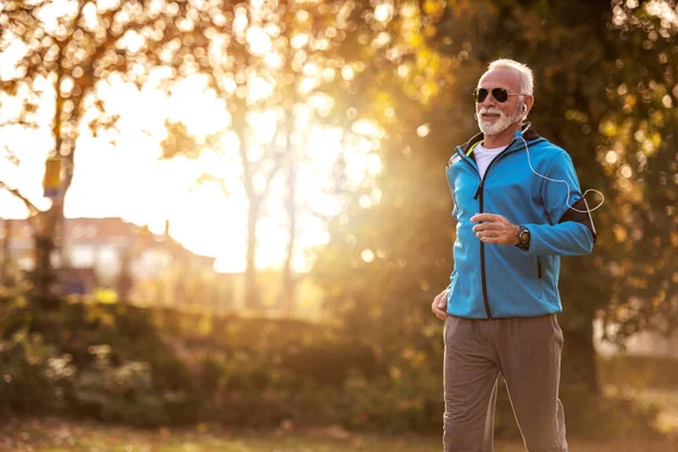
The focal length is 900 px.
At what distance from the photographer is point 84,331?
13.2 m

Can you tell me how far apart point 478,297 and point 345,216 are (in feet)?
28.6

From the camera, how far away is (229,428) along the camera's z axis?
12.0 meters

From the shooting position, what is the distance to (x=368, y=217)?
12266mm

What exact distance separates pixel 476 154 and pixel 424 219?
24.8ft

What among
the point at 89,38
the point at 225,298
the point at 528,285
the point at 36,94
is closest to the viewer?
the point at 528,285

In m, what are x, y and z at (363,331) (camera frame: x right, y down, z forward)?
(0.38, 1.67, 14.25)

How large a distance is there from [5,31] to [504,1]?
20.7 ft

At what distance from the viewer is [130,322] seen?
13.9 meters

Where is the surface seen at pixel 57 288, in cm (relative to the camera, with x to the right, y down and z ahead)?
(-438, 97, 1398)

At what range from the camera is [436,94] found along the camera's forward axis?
38.3 ft

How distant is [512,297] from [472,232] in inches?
13.1

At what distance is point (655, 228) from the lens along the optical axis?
11.3 m

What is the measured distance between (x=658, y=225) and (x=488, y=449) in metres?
7.90

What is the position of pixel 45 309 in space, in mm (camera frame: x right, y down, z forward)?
(-4473, 1267, 13734)

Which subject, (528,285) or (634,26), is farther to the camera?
(634,26)

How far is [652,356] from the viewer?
26.7 meters

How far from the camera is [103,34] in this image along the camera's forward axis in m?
10.6

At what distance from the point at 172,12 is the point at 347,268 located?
4.37 m

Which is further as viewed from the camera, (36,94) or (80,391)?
(80,391)

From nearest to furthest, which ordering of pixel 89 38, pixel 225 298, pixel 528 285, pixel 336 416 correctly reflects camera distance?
pixel 528 285 → pixel 89 38 → pixel 336 416 → pixel 225 298

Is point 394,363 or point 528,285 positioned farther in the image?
point 394,363

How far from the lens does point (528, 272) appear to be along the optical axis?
3906 millimetres
